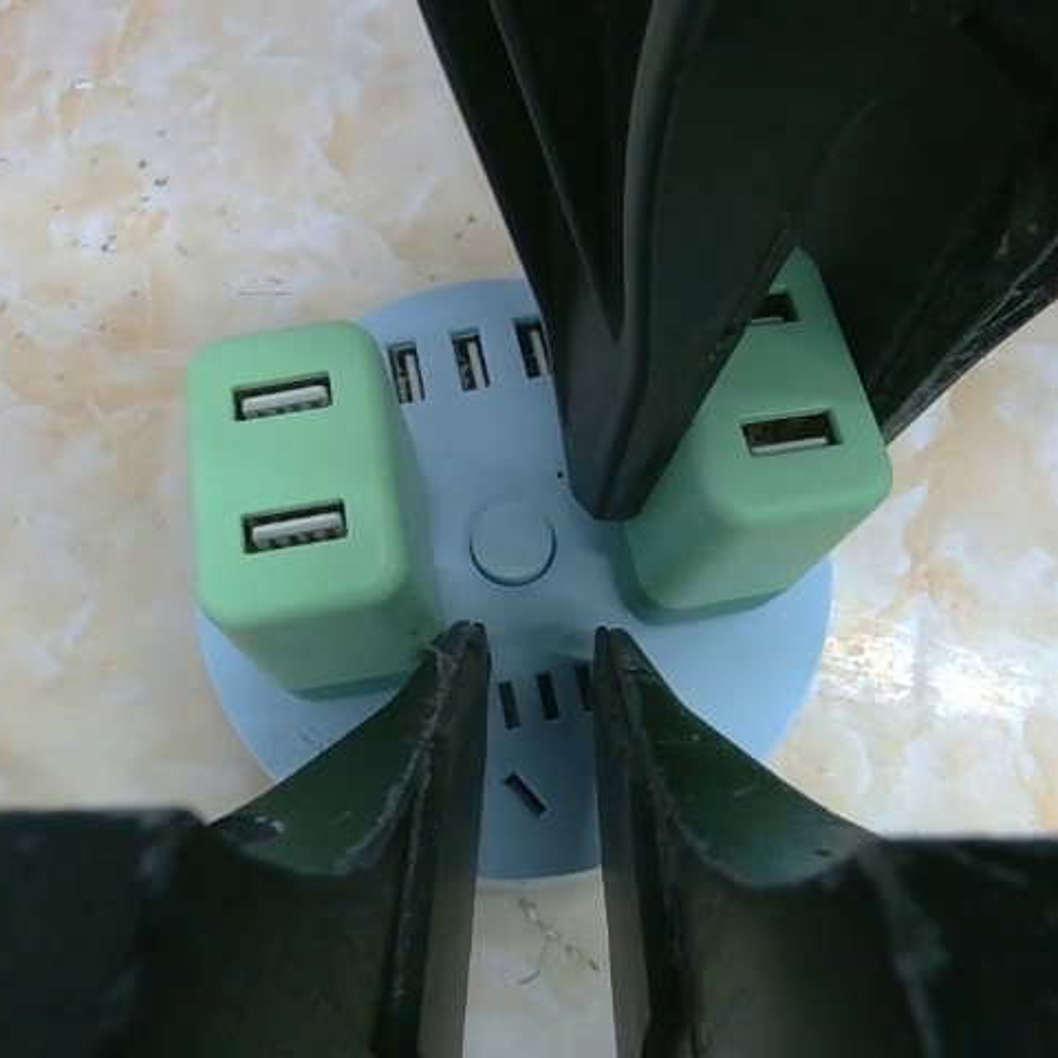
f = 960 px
Jaw opening for the round blue socket at pixel (512, 534)? In cm, please.
1.4 cm
please estimate depth for the green block-shaped plastic plug at pixel (318, 585)
In cm, please.
11.2 cm
